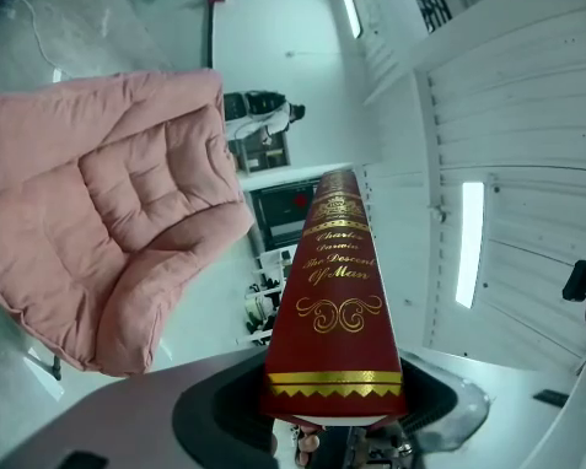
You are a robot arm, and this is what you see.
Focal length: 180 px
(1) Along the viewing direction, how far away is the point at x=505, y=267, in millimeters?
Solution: The camera is 1029 mm from the point at x=505, y=267.
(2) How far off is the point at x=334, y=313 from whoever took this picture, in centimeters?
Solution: Somewhere near 7.2 cm.
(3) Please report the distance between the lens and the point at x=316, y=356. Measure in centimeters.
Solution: That's 6.1 cm.
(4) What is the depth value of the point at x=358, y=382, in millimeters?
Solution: About 50 mm from the camera.
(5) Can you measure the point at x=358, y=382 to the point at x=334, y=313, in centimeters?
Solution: Best guess: 2.9 cm.
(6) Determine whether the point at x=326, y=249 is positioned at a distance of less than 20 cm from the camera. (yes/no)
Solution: Yes
